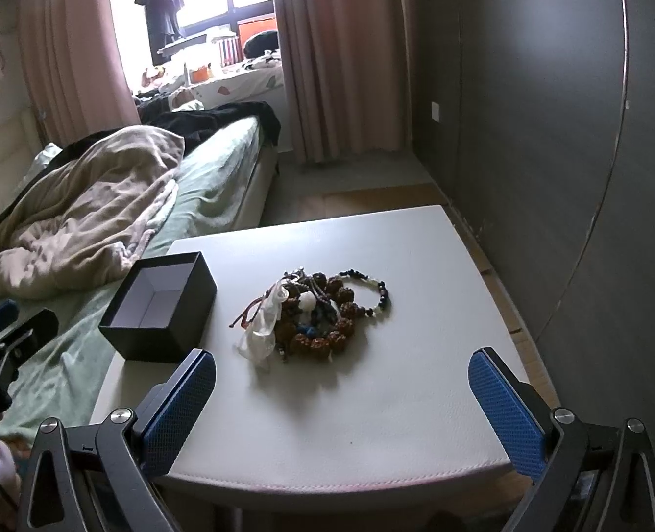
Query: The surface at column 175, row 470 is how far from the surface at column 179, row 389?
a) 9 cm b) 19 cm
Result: b
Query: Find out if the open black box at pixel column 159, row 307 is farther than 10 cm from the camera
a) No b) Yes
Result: b
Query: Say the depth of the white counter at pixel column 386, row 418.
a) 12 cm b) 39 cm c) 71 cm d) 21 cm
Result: d
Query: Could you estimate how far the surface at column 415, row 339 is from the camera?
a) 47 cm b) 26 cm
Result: b
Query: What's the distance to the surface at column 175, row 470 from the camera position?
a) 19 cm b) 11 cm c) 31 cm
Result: a
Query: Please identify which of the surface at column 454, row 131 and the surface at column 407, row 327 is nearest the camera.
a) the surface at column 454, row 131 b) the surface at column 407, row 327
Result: b
